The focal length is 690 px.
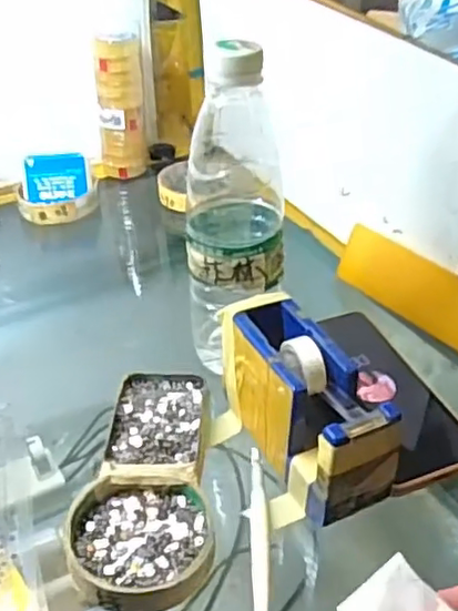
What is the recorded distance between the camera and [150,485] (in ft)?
1.331

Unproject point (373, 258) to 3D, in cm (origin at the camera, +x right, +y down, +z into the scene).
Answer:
(12.3, -3.9, 58.2)

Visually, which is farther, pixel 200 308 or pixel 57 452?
pixel 57 452

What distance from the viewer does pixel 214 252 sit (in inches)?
17.45

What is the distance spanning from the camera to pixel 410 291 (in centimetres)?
56.0

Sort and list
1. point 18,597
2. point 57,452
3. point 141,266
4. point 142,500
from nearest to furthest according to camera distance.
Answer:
point 18,597 < point 142,500 < point 57,452 < point 141,266

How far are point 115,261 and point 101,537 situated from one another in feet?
1.687

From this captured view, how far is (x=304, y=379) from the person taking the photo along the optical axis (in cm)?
39.9

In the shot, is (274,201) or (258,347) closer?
(258,347)

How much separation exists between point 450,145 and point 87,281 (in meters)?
0.503

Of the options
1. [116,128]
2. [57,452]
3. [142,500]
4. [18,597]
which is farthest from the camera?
[116,128]

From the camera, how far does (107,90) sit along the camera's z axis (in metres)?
0.730

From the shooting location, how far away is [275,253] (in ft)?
1.491

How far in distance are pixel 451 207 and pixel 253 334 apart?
200 mm

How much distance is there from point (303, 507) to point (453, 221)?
0.246 meters

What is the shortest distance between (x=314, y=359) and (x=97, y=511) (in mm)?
155

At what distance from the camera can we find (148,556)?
37.5cm

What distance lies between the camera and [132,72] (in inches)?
28.85

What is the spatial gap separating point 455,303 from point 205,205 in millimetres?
220

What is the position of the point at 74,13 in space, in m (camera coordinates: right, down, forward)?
(-0.216, -0.409, 0.980)

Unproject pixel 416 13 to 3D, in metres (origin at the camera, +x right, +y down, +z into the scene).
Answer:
(0.158, -0.245, 0.581)

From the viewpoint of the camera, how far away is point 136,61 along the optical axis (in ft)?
2.398

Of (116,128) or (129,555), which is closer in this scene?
(129,555)
